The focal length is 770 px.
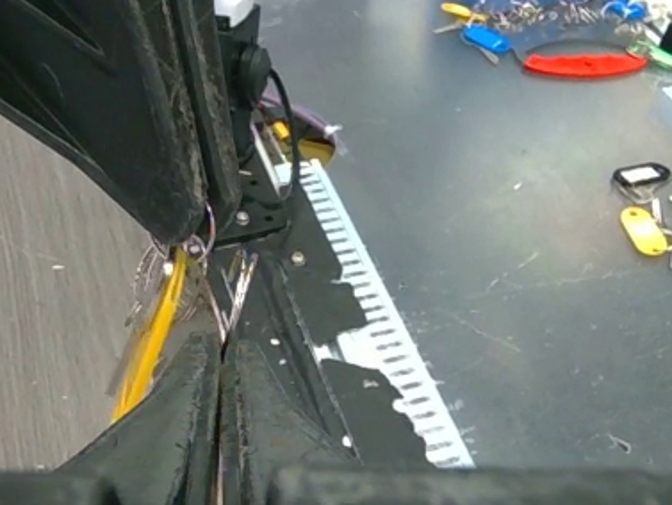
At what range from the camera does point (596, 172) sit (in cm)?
67.1

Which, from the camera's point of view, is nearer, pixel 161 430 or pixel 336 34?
pixel 161 430

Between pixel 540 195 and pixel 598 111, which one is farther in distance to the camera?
pixel 598 111

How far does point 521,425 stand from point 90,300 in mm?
302

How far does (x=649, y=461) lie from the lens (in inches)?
19.69

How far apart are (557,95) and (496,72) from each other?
0.193 feet

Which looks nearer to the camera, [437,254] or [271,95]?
[437,254]

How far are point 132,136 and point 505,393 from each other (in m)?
0.42

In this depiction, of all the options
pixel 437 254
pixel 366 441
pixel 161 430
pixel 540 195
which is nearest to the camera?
pixel 161 430

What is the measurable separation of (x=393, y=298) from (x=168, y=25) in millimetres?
436

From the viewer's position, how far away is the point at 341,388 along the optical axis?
0.51m

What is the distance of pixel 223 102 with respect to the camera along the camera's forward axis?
149 millimetres

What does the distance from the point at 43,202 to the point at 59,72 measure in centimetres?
47.7

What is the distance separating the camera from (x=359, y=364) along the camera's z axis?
1.714 ft

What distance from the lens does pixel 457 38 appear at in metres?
0.78

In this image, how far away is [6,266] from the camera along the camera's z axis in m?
0.55

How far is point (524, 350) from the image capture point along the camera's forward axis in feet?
1.79

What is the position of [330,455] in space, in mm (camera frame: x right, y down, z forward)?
(-1, 23, 89)

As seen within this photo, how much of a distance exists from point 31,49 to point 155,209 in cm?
4.2

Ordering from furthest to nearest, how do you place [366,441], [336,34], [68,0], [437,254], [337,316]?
[336,34], [437,254], [337,316], [366,441], [68,0]

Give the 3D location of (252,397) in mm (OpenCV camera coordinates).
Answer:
(-12, 20, 107)

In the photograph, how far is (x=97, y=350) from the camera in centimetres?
50.9

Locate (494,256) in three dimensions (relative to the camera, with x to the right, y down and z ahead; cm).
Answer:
(11.6, 0.3, 59.9)
